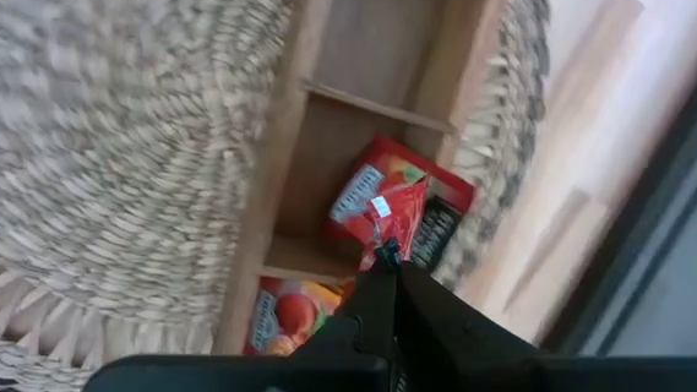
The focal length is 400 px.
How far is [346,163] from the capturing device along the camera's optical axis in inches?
8.19

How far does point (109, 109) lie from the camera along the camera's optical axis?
0.591ft

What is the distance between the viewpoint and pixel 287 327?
6.97 inches

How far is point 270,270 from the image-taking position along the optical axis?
171 millimetres

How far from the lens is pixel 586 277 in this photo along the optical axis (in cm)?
28.5

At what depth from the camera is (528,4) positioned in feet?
0.721

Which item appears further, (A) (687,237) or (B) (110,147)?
(A) (687,237)

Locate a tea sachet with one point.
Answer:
(384,208)

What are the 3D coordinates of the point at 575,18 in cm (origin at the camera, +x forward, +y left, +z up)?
(23.4, -13.5, 10.5)

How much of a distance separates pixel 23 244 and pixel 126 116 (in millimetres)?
77

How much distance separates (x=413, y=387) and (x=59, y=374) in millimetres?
209

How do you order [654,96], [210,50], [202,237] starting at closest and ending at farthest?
[210,50]
[202,237]
[654,96]

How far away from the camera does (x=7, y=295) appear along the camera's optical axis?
0.188m

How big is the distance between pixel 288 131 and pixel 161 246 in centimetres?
9.5

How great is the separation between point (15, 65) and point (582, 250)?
342 millimetres

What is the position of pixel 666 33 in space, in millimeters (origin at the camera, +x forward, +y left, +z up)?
(254, -206, 105)

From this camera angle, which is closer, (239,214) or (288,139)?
(288,139)

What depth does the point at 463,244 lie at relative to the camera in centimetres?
24.9
